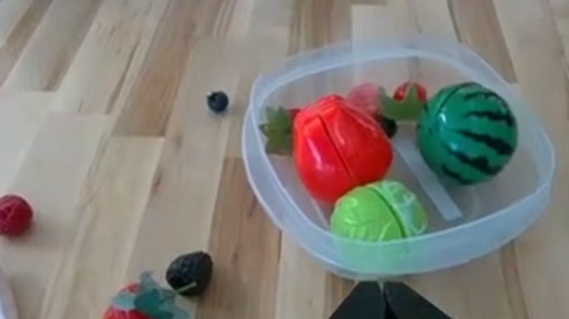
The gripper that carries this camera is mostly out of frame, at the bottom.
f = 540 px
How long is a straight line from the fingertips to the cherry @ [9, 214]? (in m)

It's 0.290 meters.

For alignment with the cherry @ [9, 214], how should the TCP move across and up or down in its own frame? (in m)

Move the gripper 0.207 meters left and 0.050 meters down.

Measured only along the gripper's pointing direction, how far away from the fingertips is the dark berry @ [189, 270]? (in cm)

Looks like 17.0 centimeters.

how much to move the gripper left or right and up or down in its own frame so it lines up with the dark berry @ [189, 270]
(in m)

Shift 0.095 meters left and 0.073 meters down.

